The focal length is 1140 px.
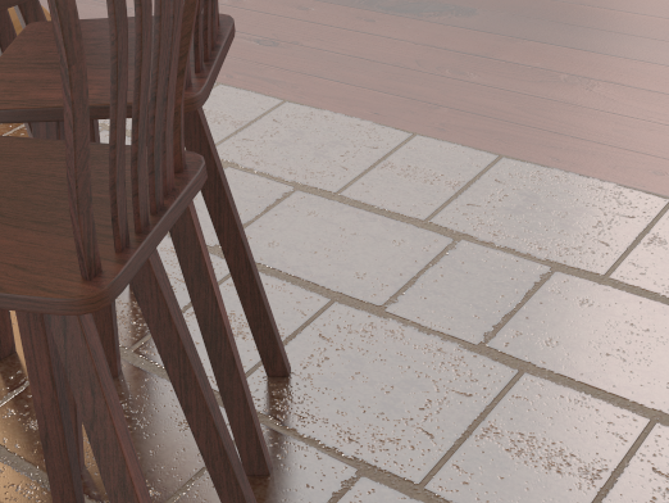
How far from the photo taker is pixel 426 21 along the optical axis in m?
4.23

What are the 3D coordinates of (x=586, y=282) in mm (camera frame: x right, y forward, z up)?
(608, 2773, -74)

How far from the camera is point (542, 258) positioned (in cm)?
287

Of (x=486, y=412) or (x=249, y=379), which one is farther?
(x=249, y=379)

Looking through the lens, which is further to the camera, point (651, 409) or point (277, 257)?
point (277, 257)

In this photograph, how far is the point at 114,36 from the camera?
1274 mm

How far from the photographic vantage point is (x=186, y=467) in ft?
7.76

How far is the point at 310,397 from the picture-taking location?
2513mm

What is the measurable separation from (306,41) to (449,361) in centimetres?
193

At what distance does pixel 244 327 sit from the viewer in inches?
108

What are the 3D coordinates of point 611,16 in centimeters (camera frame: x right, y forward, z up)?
(101, 411, 86)

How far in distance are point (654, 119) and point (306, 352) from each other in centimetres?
143

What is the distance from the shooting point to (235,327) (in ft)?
9.01

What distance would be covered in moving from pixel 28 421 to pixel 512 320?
112 centimetres

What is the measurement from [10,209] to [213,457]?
0.59m

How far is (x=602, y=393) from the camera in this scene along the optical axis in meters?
2.44

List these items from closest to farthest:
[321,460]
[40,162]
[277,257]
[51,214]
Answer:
1. [51,214]
2. [40,162]
3. [321,460]
4. [277,257]

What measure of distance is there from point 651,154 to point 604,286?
2.20 ft

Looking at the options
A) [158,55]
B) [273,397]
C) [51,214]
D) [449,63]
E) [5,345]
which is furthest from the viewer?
[449,63]

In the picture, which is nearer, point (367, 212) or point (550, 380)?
point (550, 380)

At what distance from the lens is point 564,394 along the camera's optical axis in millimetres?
2450

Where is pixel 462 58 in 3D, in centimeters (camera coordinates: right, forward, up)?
(44, 392, 67)

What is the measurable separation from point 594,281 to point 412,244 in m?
0.48
